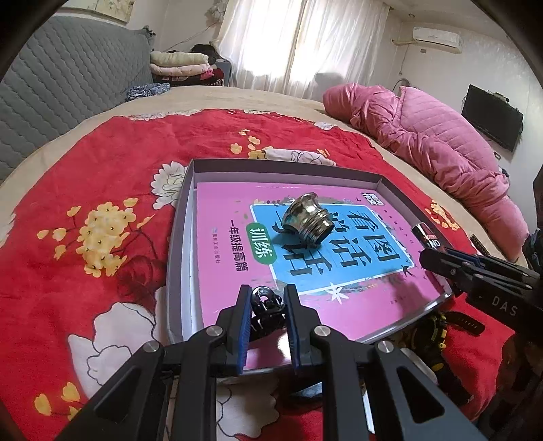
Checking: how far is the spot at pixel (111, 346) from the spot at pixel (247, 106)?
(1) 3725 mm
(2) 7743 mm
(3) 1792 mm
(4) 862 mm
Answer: 4
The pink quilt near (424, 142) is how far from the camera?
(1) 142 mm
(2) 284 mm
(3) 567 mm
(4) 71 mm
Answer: 3
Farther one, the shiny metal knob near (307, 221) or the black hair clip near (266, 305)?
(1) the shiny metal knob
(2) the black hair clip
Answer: 1
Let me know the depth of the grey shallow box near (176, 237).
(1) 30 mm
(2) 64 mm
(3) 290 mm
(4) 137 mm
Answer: 4
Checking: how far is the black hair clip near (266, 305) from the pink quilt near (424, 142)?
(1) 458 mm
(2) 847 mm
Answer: 2
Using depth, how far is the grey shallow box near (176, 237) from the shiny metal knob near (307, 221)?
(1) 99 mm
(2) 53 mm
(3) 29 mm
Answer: 1
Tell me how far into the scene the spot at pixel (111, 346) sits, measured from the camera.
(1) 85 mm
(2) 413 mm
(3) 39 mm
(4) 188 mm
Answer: 1
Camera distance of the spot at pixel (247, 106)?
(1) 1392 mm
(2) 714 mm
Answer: 2
